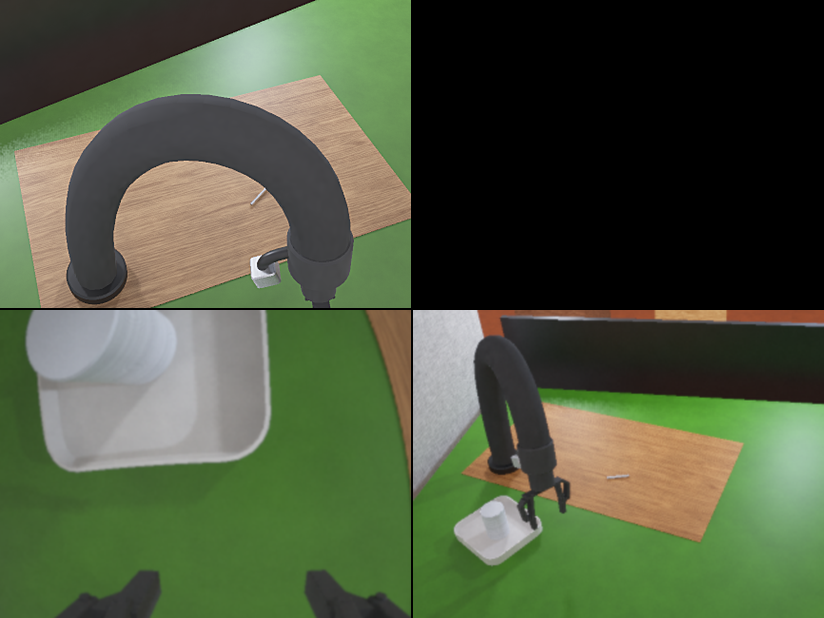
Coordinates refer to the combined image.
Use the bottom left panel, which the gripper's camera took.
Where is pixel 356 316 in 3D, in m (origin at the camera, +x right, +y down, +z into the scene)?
(0.085, -0.094, 0.134)

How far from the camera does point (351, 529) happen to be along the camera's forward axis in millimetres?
162

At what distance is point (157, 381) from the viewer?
0.166m

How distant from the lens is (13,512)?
222 mm

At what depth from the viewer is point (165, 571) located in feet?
0.651

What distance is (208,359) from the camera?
15.7 centimetres

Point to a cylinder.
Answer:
[98,332]

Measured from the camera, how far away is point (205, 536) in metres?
0.185

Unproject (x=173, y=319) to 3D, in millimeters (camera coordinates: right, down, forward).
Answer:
(-20, -90, 155)

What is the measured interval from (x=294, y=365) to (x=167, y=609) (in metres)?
0.207

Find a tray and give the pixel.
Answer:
[202,367]

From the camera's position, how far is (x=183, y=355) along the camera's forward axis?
159 mm

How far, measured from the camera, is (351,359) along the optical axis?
14.1 cm
